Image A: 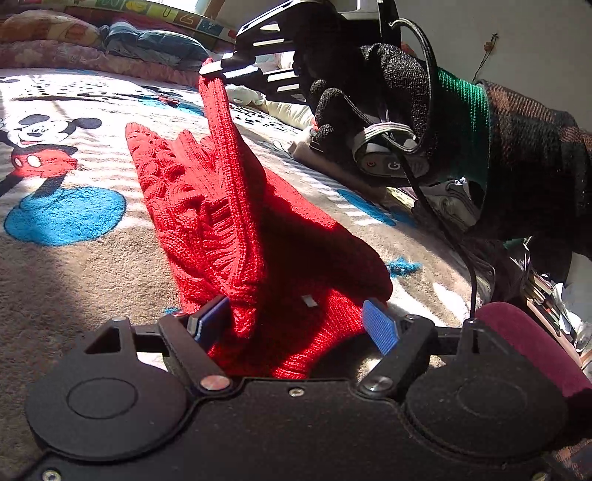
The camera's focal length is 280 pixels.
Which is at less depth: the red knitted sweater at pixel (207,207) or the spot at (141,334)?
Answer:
the spot at (141,334)
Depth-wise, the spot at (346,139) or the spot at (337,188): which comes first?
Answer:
the spot at (346,139)
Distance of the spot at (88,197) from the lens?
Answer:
roughly 18.9 centimetres
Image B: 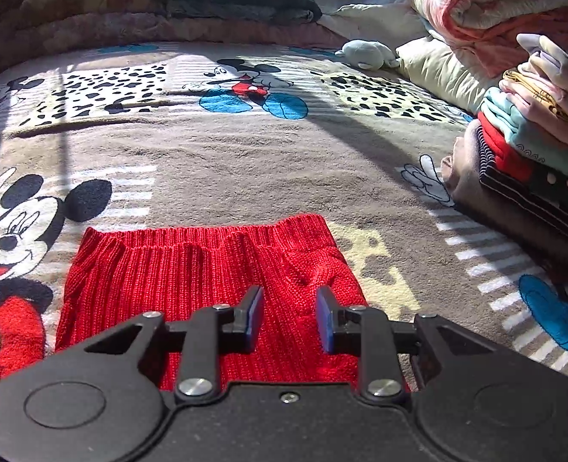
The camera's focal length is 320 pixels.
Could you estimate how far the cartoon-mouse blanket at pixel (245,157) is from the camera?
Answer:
roughly 37.1 centimetres
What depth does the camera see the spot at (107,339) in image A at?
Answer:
roughly 7.2 centimetres
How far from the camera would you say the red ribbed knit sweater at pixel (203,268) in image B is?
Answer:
roughly 23.4 centimetres
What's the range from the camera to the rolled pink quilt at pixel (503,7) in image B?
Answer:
roughly 51.4 centimetres
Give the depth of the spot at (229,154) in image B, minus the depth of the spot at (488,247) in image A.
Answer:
-19.0 centimetres
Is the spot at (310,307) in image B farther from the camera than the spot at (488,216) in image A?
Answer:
yes
